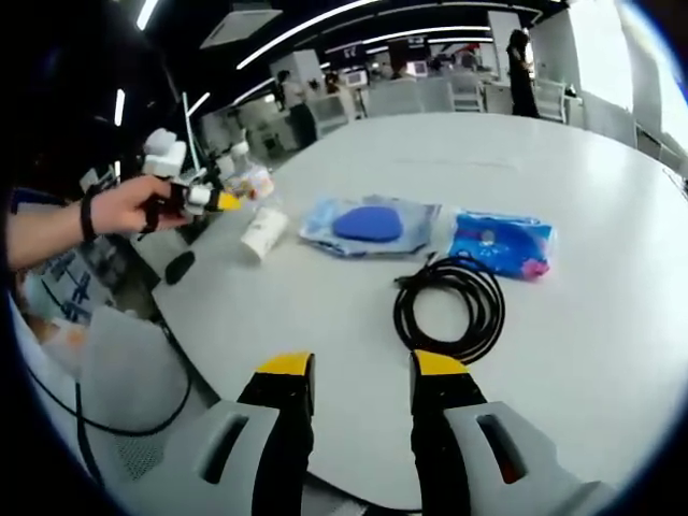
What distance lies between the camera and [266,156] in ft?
13.05

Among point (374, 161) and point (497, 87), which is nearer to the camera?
point (374, 161)

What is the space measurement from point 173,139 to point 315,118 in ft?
8.64

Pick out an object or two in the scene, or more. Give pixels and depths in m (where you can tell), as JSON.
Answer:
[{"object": "coiled black cable", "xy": [449, 310]}, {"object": "blue disc", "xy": [370, 227], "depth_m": 0.326}, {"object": "blue packet", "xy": [499, 244], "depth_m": 0.238}]

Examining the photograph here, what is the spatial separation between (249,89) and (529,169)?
16.595ft

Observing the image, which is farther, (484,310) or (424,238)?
(424,238)

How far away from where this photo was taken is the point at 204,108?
335.5 centimetres

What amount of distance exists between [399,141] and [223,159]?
1.76m

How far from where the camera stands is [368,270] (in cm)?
28.1

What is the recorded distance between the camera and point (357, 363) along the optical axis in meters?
0.20

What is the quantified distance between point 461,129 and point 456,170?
1.097 ft

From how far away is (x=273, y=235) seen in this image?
0.34 metres

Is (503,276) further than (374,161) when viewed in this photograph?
No

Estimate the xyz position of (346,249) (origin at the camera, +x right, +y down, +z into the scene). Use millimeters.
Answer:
(-11, -4, 312)

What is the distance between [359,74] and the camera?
2678 millimetres

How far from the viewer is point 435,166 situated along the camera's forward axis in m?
0.44

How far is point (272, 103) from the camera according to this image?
3.56 meters

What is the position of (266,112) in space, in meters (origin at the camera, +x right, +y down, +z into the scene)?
(-1.745, -2.772, 3.634)
